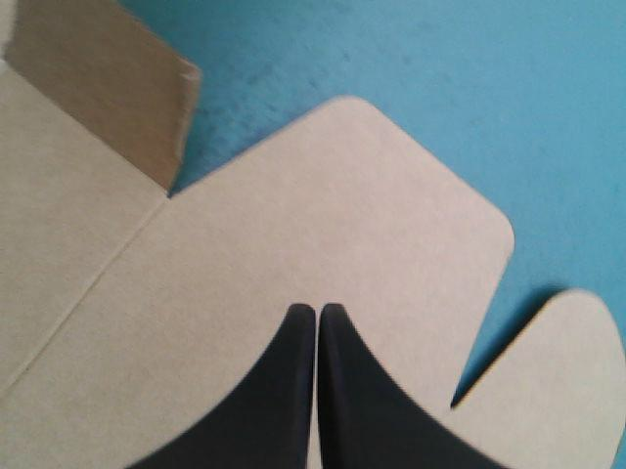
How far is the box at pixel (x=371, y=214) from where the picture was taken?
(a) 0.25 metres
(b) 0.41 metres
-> (a)
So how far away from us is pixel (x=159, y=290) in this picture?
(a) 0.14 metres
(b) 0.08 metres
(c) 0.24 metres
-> (c)
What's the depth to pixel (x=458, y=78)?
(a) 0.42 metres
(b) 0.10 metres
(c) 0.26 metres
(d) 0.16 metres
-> (c)
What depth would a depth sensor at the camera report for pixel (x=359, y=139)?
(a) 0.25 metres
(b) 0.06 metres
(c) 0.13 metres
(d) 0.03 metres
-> (a)
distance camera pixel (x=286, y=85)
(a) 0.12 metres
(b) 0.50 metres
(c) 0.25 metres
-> (c)
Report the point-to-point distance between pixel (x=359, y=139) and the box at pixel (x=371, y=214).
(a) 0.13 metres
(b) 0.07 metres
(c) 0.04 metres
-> (c)
